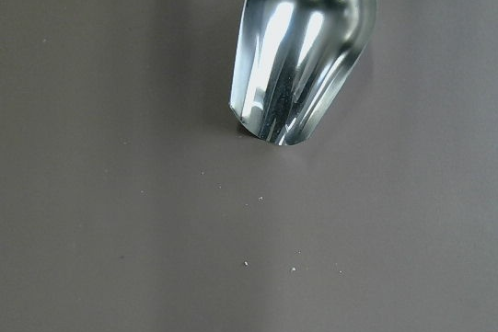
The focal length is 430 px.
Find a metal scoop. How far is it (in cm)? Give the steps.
Location: (307, 26)
Opposite edges: (238, 47), (353, 65)
Apparent size = √((353 - 238)² + (65 - 47)²) = 116 px
Physical size ≈ 8.8 cm
Distance = focal length · physical size / apparent size = 430 · 8.8 / 116 = 32.6 cm
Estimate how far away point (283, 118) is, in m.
0.33
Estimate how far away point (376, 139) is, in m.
0.34
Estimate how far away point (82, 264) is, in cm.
36.2
